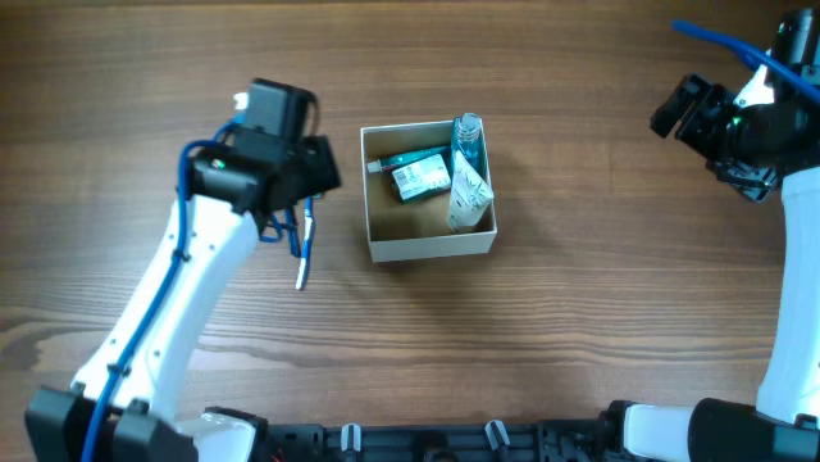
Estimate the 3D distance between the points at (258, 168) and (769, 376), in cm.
43.5
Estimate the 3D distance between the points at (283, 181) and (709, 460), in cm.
42.5
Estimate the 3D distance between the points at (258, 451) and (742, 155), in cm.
60.5
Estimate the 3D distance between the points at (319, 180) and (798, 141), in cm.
46.8
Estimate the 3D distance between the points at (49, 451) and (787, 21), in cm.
65.4
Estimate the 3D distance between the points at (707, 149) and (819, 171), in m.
0.181
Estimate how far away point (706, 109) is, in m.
0.576
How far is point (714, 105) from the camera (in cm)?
57.6
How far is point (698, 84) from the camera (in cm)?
59.3
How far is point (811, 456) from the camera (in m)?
0.381
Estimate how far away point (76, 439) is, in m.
0.437
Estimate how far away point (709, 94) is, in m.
0.574
